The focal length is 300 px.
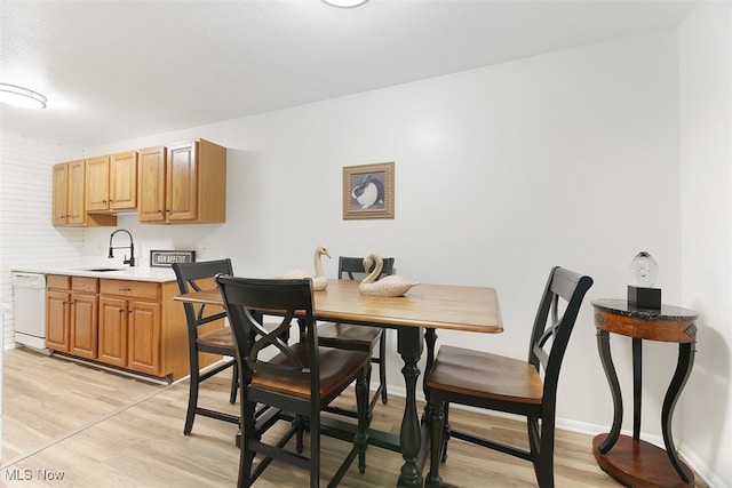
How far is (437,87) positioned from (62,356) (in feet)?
15.0

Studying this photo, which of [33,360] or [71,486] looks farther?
[33,360]

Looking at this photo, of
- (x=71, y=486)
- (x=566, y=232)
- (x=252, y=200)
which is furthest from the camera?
(x=252, y=200)

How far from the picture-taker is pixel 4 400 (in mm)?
2309

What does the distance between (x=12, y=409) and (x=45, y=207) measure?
2.72 meters

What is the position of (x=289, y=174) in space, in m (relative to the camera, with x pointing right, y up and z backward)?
(-0.74, 0.68, -2.89)

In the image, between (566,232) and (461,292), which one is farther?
(566,232)

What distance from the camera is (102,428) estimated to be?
1.98 m

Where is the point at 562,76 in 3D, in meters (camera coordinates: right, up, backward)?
(1.35, 1.16, -2.05)

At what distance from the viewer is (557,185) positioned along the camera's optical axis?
2059 millimetres

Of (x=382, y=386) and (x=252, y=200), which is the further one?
(x=252, y=200)

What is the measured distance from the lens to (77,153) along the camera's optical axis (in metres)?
4.05

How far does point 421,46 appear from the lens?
2.00 meters

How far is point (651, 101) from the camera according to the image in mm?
1863

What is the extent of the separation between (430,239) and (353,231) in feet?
2.22

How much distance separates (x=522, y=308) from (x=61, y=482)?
2.84 m

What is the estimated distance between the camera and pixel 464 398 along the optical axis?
1.24m

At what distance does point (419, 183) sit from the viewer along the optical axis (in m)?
2.42

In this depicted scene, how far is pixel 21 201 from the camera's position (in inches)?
139

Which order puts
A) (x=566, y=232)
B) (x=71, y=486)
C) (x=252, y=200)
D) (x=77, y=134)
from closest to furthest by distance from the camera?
(x=71, y=486) → (x=566, y=232) → (x=252, y=200) → (x=77, y=134)

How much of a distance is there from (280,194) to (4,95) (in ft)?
7.31

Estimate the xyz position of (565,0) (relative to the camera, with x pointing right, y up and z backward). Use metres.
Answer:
(1.08, 1.32, -1.62)

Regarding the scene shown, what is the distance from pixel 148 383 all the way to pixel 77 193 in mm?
2610
